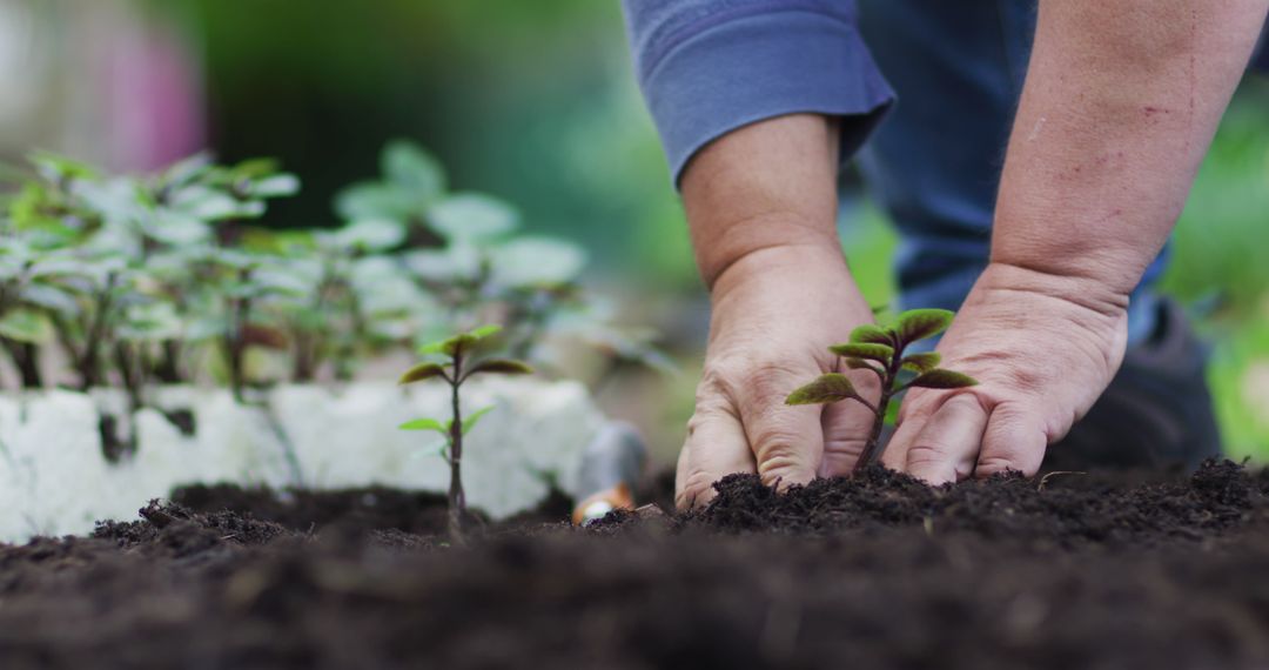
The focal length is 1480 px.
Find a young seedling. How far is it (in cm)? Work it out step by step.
Position in the image: (457, 423)
Endpoints: (449, 535), (467, 332)
Apparent span = sqrt((467 - 449)^2 + (535 - 332)^2) = 204 px
Physical span: about 8.8 cm
Distance = focal length * physical span / apparent span = 1480 * 8.8 / 204 = 63.8 cm
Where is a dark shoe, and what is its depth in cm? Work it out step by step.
Position in the image: (1148, 408)
Endpoints: (1080, 469), (1203, 348)
Apparent span = sqrt((1203 - 1080)^2 + (469 - 348)^2) = 173 px
Physical span: about 12.3 cm
Distance = focal length * physical span / apparent span = 1480 * 12.3 / 173 = 105.2 cm
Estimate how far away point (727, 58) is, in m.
0.707
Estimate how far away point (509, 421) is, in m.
0.897
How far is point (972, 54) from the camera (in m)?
1.066
